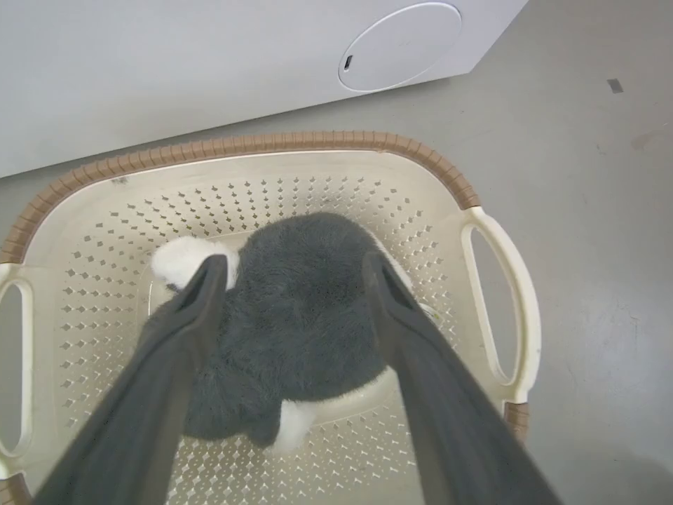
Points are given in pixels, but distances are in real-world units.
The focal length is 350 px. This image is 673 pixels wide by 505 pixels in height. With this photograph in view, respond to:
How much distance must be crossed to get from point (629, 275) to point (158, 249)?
19.79 inches

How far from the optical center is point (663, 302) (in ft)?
1.327

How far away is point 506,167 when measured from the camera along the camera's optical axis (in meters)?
0.407

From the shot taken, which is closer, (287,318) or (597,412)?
(287,318)

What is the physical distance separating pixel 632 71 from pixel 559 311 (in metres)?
0.344

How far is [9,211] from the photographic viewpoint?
0.330 m

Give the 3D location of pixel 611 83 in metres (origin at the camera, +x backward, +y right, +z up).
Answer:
(-0.451, 0.352, 0.216)

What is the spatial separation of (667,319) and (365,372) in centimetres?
38.1

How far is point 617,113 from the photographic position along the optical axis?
1.455 feet

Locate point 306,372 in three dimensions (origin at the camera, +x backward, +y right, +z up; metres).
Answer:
(-0.237, -0.022, -0.082)

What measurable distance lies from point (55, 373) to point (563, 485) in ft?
1.507

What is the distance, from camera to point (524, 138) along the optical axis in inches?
16.42

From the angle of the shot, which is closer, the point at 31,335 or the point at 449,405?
the point at 449,405

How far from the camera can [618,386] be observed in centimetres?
38.0

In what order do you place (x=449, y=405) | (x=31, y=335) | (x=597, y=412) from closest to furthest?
(x=449, y=405) < (x=31, y=335) < (x=597, y=412)

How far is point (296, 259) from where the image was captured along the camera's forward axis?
251 mm

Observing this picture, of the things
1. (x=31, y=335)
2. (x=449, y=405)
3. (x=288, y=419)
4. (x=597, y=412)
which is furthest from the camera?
(x=597, y=412)

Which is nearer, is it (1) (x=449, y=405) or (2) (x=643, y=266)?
(1) (x=449, y=405)

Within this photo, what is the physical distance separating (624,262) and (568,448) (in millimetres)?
211

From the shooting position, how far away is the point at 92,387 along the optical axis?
0.223 meters

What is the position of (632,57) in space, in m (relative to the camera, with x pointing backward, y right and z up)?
(-0.465, 0.394, 0.260)

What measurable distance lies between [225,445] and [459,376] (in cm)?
25.5

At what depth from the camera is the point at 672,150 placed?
0.445m
